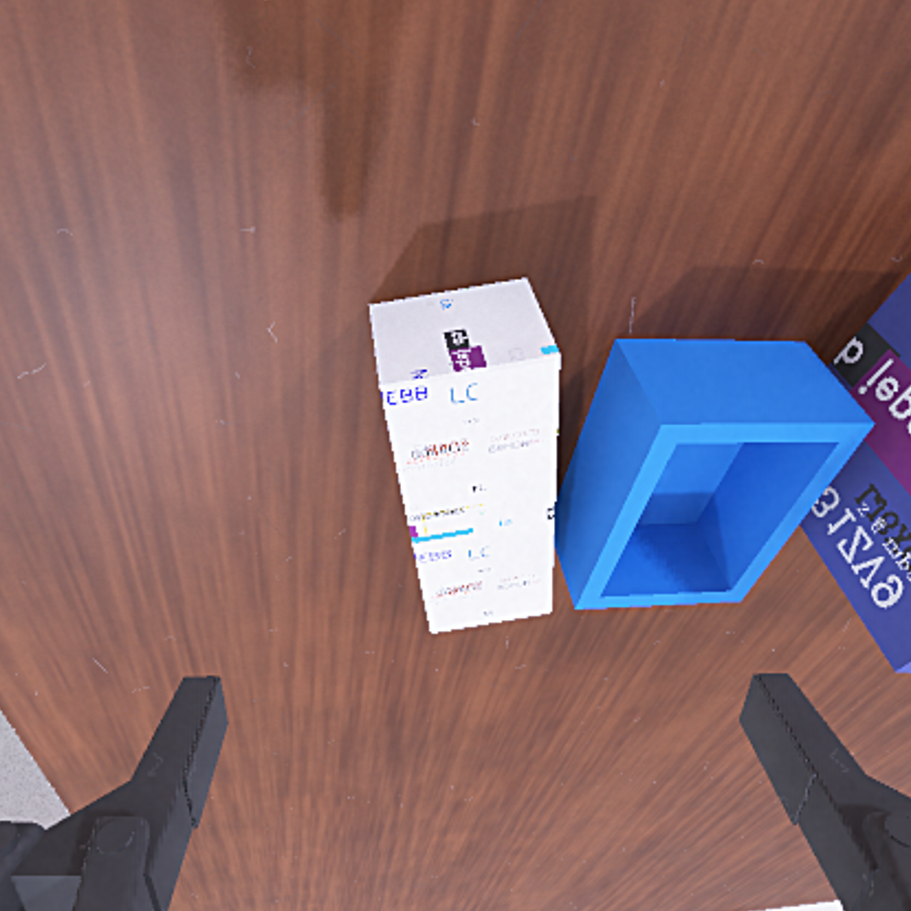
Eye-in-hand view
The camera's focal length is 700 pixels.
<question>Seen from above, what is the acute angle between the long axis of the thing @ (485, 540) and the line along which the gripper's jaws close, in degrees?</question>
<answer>About 83 deg.</answer>
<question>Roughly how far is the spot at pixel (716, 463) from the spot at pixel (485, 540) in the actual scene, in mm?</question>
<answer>About 81 millimetres.</answer>
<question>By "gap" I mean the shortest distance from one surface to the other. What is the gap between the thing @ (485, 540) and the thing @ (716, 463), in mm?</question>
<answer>About 6 millimetres.</answer>
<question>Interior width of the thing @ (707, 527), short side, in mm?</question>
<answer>About 43 millimetres.</answer>
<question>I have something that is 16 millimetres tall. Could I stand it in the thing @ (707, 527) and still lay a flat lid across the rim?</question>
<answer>Yes.</answer>
